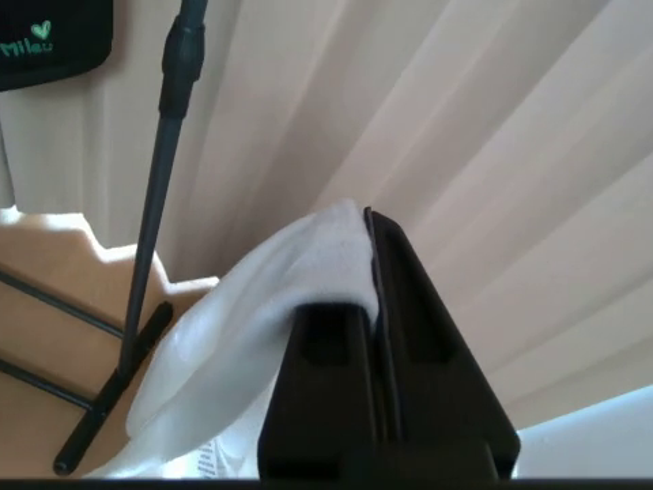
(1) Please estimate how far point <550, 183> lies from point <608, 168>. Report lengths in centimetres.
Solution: Approximately 7.7 centimeters
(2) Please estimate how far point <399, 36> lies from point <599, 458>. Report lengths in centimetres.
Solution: Approximately 98.3 centimeters
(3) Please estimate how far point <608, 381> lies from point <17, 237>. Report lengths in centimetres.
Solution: Approximately 141.0 centimeters
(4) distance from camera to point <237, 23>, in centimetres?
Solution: Approximately 61.7 centimeters
